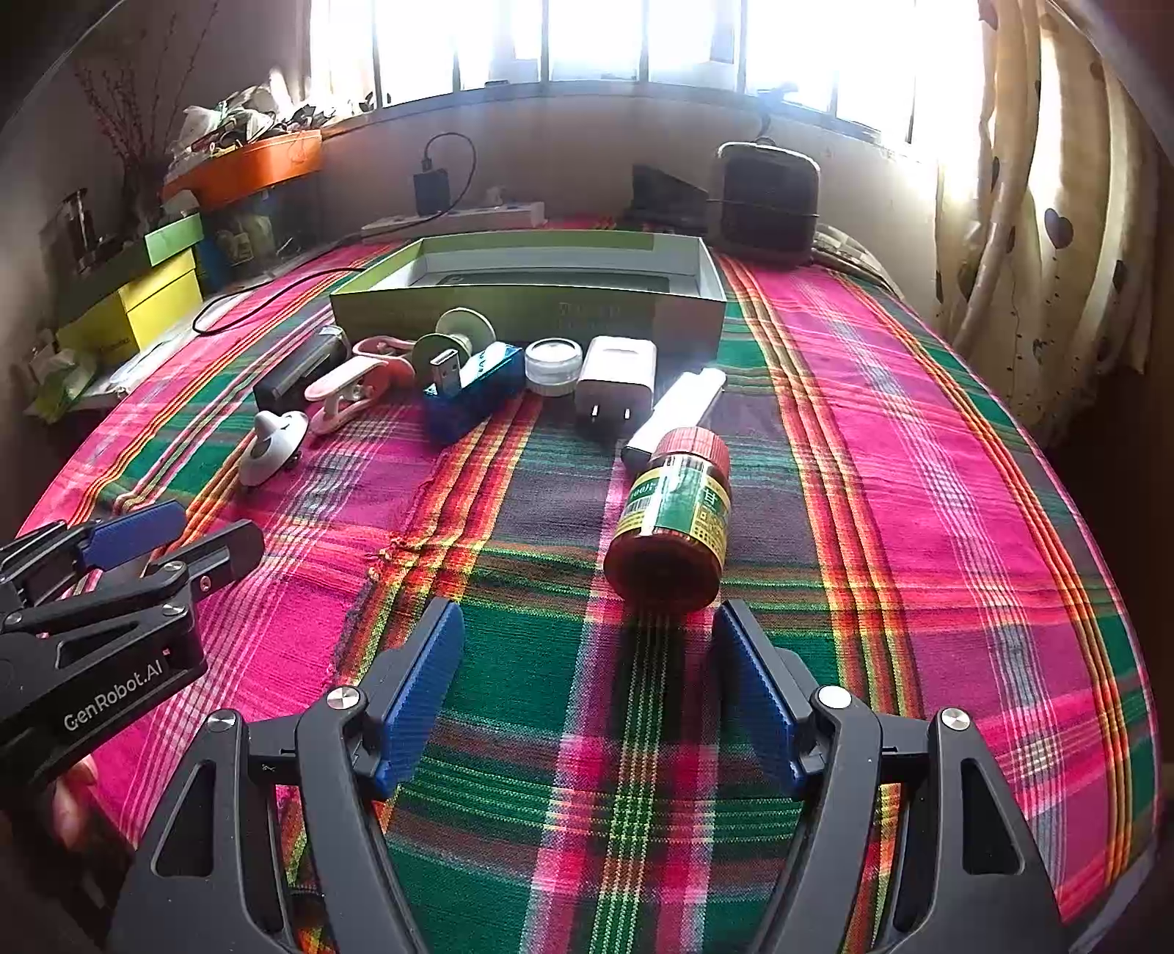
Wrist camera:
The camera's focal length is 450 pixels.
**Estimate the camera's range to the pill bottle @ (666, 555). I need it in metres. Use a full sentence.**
The camera is separated from the pill bottle @ (666, 555) by 0.110 metres.

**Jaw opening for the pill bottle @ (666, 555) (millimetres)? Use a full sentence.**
The width across the pill bottle @ (666, 555) works out to 28 millimetres.

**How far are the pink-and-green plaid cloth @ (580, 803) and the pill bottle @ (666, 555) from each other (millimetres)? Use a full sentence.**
Between the pink-and-green plaid cloth @ (580, 803) and the pill bottle @ (666, 555), the distance is 65 millimetres.

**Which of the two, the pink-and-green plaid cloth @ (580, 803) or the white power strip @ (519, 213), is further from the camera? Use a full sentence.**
Between the pink-and-green plaid cloth @ (580, 803) and the white power strip @ (519, 213), the more distant from the lens is the white power strip.

